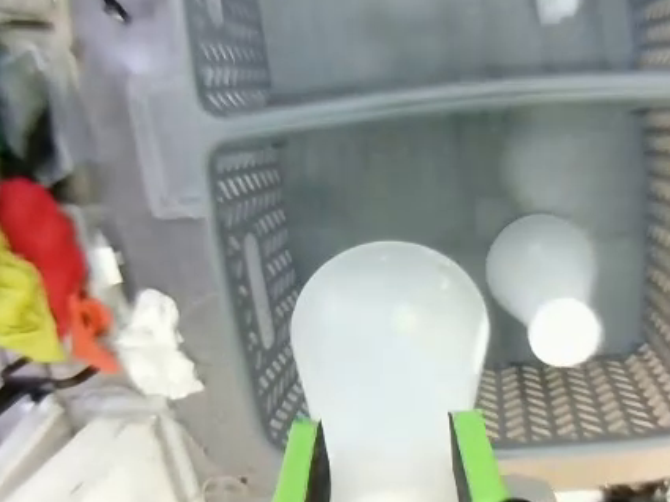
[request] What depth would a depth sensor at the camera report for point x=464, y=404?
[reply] Around 0.162m.
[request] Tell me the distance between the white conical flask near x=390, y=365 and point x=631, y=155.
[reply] Around 0.324m.
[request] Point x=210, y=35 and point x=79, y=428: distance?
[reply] Around 1.753m.
